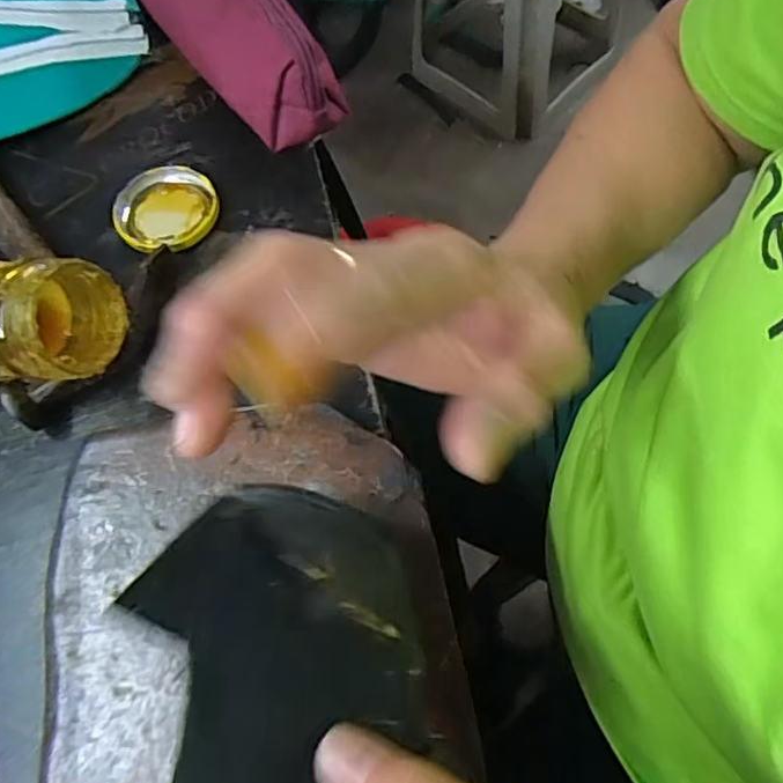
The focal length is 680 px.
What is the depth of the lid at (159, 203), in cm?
40.6
